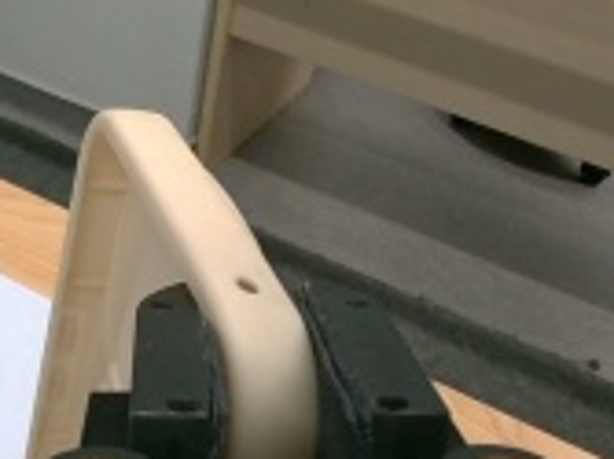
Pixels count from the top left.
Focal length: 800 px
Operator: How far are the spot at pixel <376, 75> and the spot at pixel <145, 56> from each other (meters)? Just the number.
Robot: 0.5
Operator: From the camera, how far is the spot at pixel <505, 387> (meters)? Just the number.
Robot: 1.4
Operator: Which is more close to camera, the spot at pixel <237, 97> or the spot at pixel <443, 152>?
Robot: spot at pixel <237, 97>
